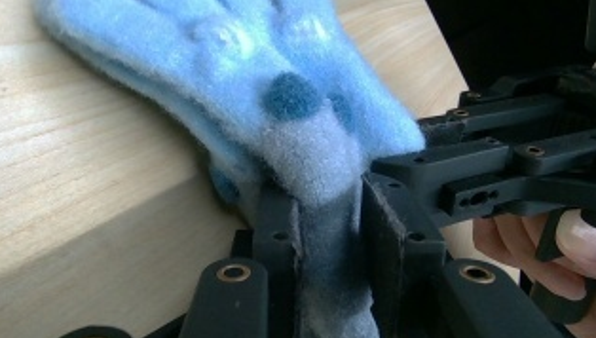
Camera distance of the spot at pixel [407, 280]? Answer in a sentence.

It's about 6.4 centimeters away.

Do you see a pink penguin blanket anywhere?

no

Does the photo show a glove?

yes

